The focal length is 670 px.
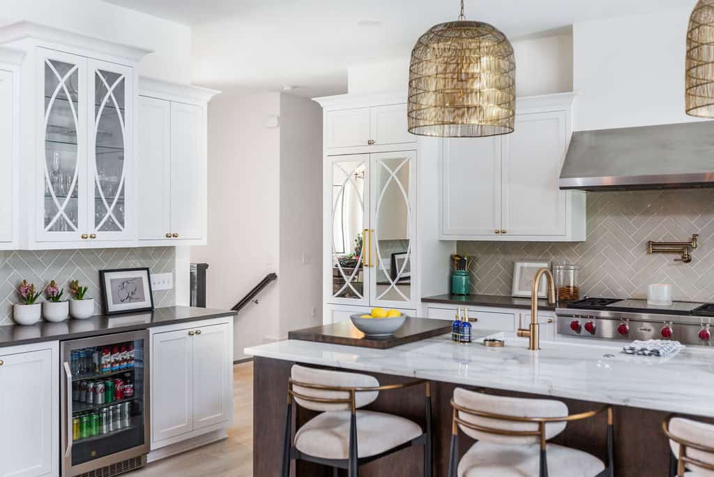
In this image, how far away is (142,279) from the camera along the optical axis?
446 cm

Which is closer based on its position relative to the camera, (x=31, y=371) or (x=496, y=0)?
(x=31, y=371)

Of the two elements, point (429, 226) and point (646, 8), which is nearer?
point (646, 8)

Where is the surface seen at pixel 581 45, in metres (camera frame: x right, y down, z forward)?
(1.56, -1.34, 4.66)

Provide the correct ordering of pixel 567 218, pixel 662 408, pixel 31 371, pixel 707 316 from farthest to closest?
pixel 567 218 → pixel 707 316 → pixel 31 371 → pixel 662 408

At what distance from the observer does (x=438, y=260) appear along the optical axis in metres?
5.31

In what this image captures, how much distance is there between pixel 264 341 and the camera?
715cm

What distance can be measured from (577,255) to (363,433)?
9.84ft

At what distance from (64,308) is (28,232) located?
55 centimetres

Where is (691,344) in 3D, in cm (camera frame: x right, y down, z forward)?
(199, 63, 399)

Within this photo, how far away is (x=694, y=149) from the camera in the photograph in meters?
4.11

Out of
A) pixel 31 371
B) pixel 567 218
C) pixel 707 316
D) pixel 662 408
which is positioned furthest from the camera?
pixel 567 218

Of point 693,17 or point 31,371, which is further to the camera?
point 31,371

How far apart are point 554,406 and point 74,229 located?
9.35 ft

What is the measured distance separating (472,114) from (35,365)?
8.13 feet

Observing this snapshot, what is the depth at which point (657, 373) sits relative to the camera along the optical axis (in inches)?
96.3

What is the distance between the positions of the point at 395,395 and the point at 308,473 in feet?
1.85

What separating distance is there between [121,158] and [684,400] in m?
3.29

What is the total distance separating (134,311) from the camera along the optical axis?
436cm

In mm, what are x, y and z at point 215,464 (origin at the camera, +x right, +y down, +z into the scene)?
(-849, 1354, 4031)

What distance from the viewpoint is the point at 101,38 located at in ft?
12.7

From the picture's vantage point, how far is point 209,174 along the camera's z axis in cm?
759

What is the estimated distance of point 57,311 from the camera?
12.7 feet
